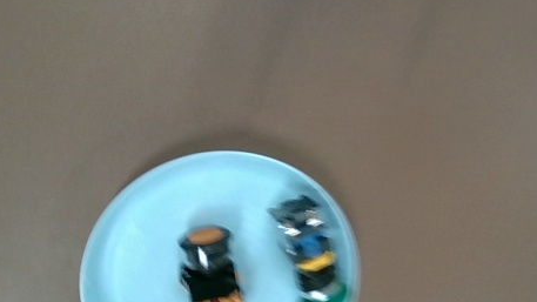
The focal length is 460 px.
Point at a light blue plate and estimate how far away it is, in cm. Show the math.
Pixel: (134, 301)
Endpoints: (80, 279), (358, 279)
Span in pixels = 358 − 80 = 278 px
Physical span ≈ 19.0 cm
Depth = focal length × physical span / span in pixels = 460 × 19.0 / 278 = 31.4 cm
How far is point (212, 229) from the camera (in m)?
0.312
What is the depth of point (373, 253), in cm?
35.7
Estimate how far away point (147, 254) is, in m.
0.313
